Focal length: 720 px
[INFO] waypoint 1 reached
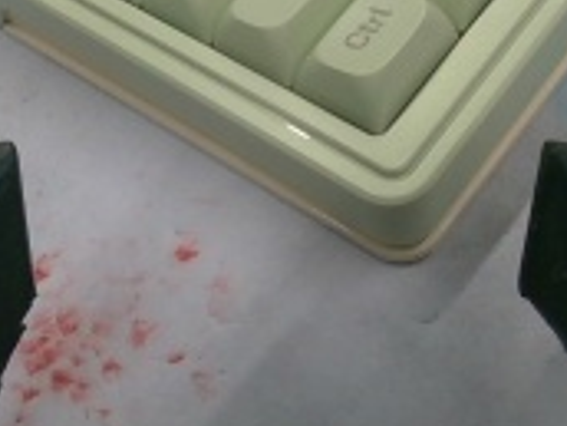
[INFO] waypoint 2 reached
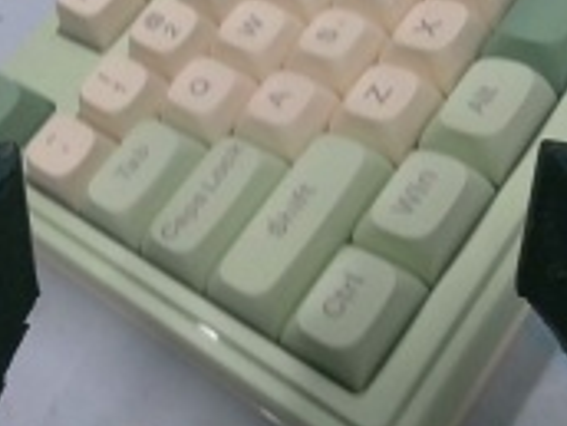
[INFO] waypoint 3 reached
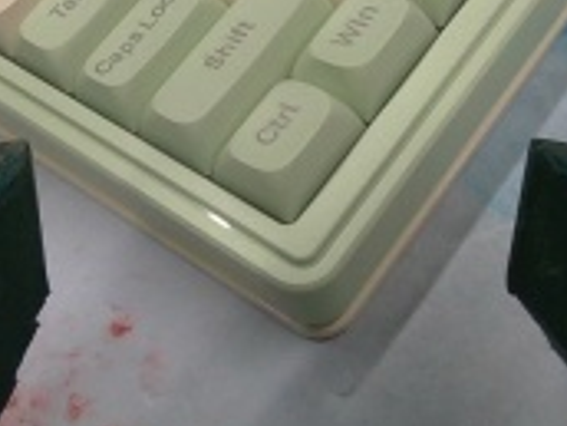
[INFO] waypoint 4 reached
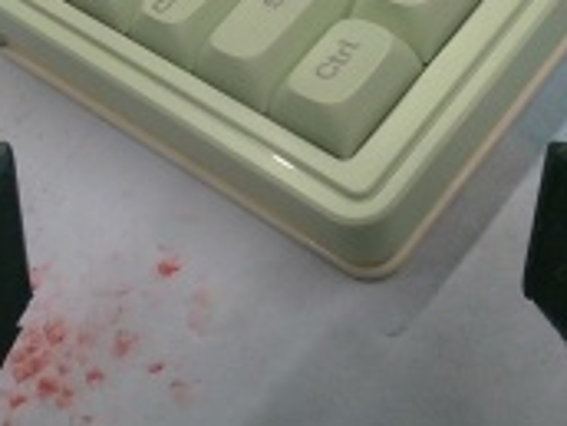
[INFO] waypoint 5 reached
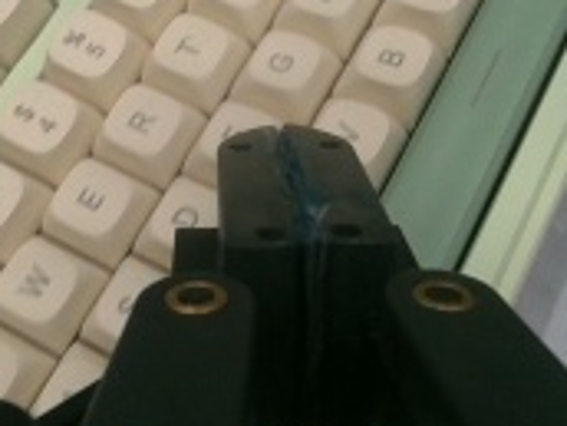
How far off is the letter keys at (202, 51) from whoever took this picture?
0.146 m
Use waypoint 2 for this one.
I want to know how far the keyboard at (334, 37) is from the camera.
0.156 m
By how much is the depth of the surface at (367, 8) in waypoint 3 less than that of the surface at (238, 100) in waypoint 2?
0.028 m
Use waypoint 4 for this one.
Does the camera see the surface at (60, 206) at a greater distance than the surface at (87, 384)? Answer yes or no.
yes
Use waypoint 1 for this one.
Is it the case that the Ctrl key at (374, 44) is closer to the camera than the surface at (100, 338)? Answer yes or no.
yes
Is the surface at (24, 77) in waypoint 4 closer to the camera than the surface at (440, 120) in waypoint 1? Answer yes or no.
no
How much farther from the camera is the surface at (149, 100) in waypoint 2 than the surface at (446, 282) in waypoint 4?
0.032 m
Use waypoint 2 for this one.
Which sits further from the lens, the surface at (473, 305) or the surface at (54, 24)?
the surface at (54, 24)
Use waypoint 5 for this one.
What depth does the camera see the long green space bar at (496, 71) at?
0.139 m
